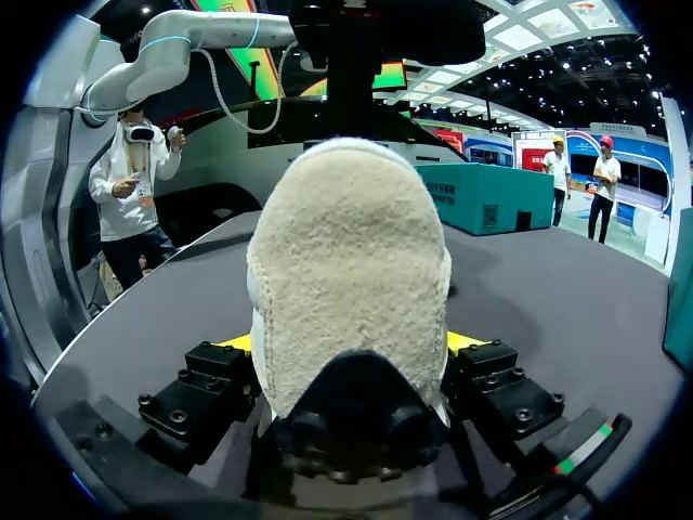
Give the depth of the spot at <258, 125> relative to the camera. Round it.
2.19 metres

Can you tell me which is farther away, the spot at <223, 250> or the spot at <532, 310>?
The spot at <223, 250>

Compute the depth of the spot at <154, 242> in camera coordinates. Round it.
0.97 metres

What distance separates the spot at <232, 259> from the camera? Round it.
0.35 metres

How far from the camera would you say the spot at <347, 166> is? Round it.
0.06 metres

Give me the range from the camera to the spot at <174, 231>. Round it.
2.19 metres

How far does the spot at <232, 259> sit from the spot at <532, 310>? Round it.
0.42 metres

